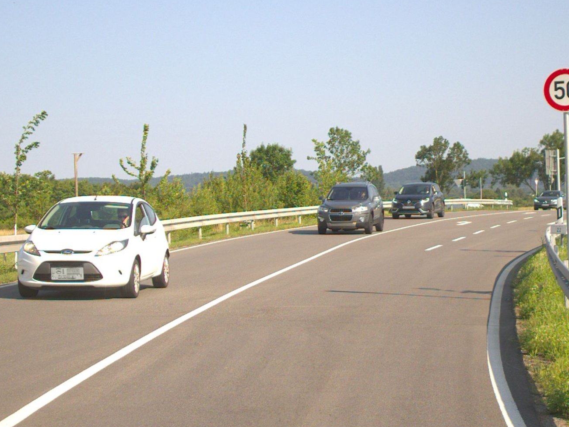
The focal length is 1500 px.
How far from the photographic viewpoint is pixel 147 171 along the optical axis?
55.0 metres

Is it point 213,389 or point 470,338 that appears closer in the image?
point 213,389

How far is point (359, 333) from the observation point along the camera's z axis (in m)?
16.1

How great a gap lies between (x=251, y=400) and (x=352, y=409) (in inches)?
32.7

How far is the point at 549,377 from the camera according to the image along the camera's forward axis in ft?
40.7

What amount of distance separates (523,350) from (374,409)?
4447 millimetres

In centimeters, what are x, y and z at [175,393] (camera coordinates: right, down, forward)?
(-82, 134, 1125)

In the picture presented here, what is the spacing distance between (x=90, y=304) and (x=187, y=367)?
7.33 meters

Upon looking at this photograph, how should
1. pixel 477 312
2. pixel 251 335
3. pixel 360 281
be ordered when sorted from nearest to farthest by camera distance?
pixel 251 335, pixel 477 312, pixel 360 281

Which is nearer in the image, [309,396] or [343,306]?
[309,396]

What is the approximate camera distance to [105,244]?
70.6 ft

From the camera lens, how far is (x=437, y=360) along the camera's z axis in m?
13.7

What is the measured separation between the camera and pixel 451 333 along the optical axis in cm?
1626

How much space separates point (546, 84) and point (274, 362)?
27.7 feet

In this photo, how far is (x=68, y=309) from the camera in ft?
62.0

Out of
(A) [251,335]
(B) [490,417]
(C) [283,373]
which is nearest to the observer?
(B) [490,417]

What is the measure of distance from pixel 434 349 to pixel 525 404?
379 centimetres

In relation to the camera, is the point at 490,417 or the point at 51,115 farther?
the point at 51,115

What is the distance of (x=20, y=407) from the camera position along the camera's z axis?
1034 cm

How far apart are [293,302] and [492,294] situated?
352cm

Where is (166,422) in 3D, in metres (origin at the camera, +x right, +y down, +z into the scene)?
(-0.78, 1.37, 9.89)

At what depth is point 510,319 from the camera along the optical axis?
1804 cm

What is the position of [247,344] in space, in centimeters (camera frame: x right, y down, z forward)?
(-37, 128, 1485)
